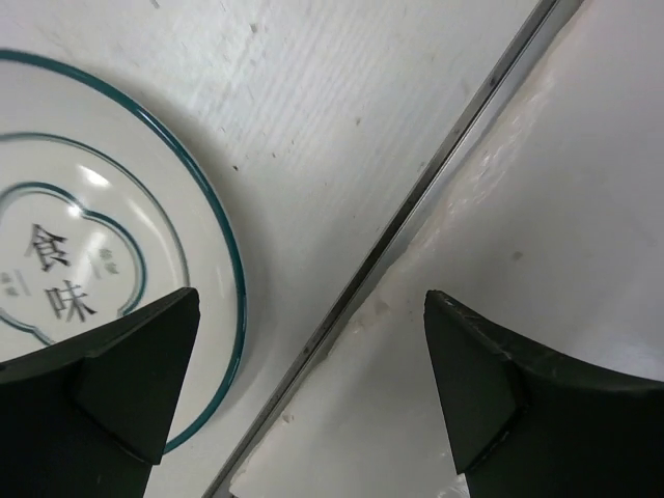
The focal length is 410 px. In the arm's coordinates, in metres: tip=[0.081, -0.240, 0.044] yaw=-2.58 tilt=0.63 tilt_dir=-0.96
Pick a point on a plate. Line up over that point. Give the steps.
Plate: pixel (114, 222)
Going straight down, the gripper lands at: (315, 268)
Offset right in the image ≈ -0.092 m
Offset up in the image ≈ 0.020 m
Image right, in the arm's axes = (cos(yaw), sin(yaw)) = (cos(-2.58), sin(-2.58)) = (-0.846, -0.533)
Image up, in the arm's axes = (-sin(yaw), cos(yaw)) = (0.533, -0.846)
Move = offset right × image right + offset up × image up = -0.092 × (-0.846, -0.533) + 0.020 × (0.533, -0.846) = (0.088, 0.032) m
Goal = tip + move = (0.081, -0.240) + (0.088, 0.032) = (0.169, -0.208) m
Distance to move = √(0.088² + 0.032²) = 0.094 m
Lined up to begin with (within 0.02 m)? 0.094 ≥ 0.02, so no
